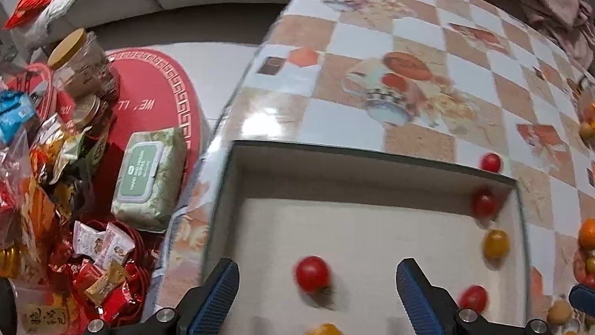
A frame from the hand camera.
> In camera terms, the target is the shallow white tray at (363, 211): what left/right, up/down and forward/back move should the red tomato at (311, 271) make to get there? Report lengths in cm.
Right by 3.4 cm, up by 3.0 cm, forward by 3.5 cm
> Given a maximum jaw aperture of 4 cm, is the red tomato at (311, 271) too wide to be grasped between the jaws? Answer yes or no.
No
